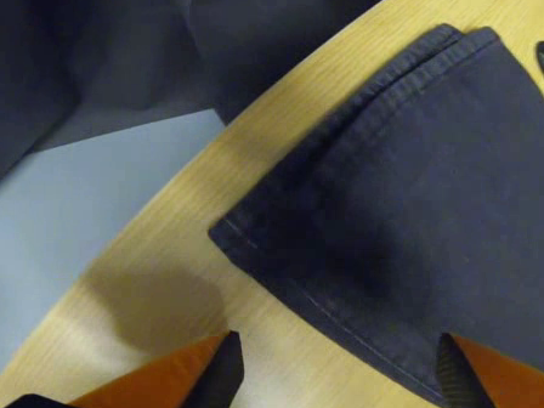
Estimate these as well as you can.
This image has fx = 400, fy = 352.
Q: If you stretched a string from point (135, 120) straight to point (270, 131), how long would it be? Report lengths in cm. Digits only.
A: 73.9
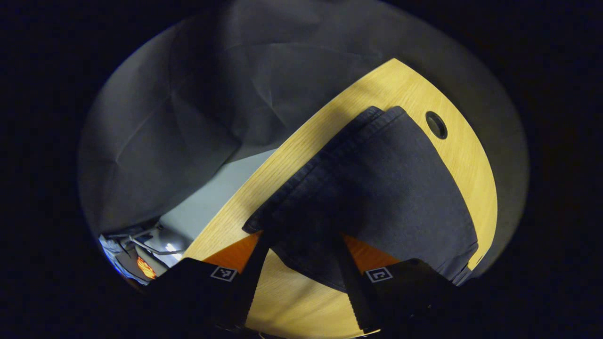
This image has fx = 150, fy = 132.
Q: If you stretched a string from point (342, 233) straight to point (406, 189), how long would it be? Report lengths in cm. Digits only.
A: 9.3
